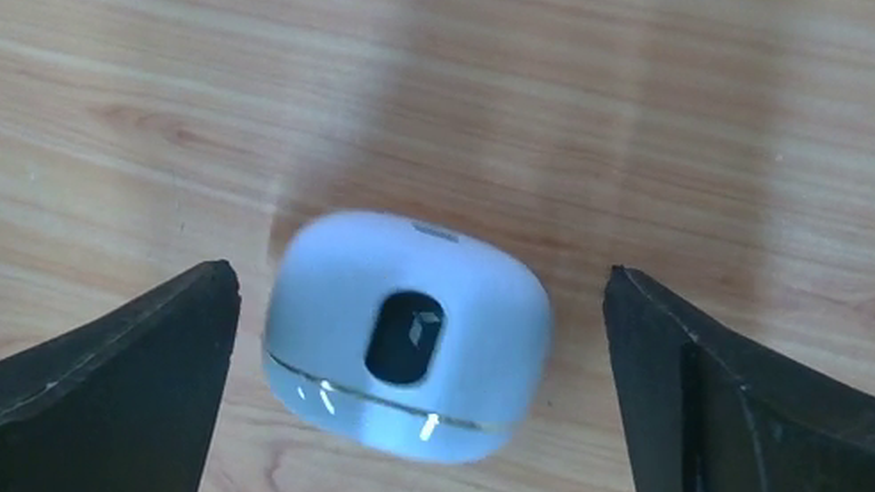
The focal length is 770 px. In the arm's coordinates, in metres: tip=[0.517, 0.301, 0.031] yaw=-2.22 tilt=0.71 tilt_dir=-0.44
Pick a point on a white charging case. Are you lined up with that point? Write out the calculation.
White charging case: pixel (406, 345)
Going straight down, the gripper lands at: (417, 281)
Gap right in the picture ≈ 0.001 m
Gap up in the picture ≈ -0.007 m
Picture right, in the arm's axes = (cos(yaw), sin(yaw)) = (cos(-2.22), sin(-2.22)) = (-0.605, -0.797)
Picture up, in the arm's axes = (-sin(yaw), cos(yaw)) = (0.797, -0.605)
Move = gap right × picture right + gap up × picture up = 0.001 × (-0.605, -0.797) + (-0.007) × (0.797, -0.605) = (-0.006, 0.003) m
Target = tip + move = (0.517, 0.301) + (-0.006, 0.003) = (0.511, 0.304) m
Length of the move = √((-0.006)² + 0.003²) = 0.007 m
Lined up (within 0.02 m)? 0.007 < 0.02, so yes
